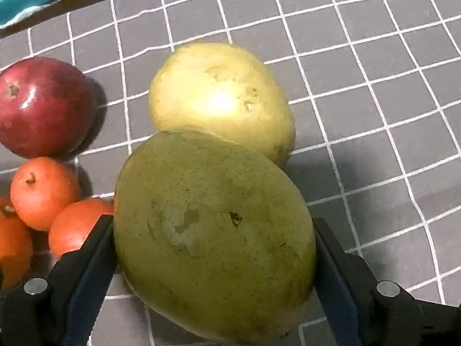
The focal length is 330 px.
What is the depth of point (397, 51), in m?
0.197
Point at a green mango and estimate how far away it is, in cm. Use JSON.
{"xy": [213, 237], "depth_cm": 8.0}
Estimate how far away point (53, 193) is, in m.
0.170
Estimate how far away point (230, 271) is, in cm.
7.9
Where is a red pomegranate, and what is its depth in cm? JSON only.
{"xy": [40, 106], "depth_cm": 17.3}
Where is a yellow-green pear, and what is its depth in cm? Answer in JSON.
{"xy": [225, 98], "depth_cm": 14.3}
